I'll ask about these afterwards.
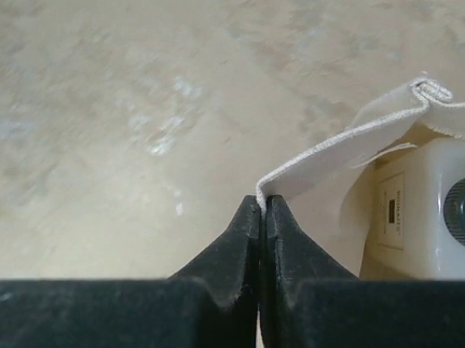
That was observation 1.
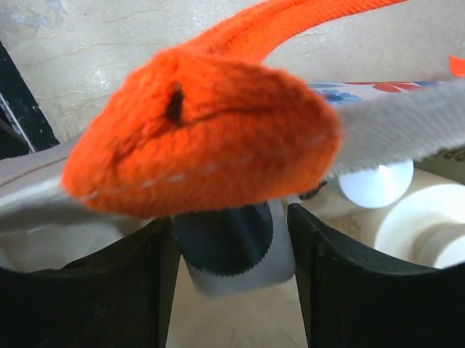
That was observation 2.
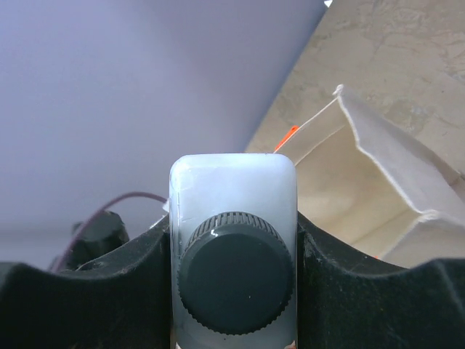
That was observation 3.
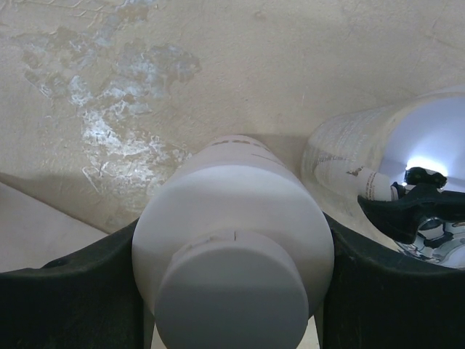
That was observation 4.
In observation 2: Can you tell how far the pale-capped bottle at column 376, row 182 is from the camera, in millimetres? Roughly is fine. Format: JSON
{"answer_mm": 107}
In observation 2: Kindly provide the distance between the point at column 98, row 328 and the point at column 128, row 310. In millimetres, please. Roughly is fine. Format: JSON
{"answer_mm": 11}
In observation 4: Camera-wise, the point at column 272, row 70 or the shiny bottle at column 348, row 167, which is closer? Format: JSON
{"answer": "shiny bottle at column 348, row 167"}
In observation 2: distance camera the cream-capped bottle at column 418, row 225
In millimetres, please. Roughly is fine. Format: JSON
{"answer_mm": 141}
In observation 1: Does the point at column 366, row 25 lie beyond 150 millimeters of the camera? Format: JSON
{"answer": true}
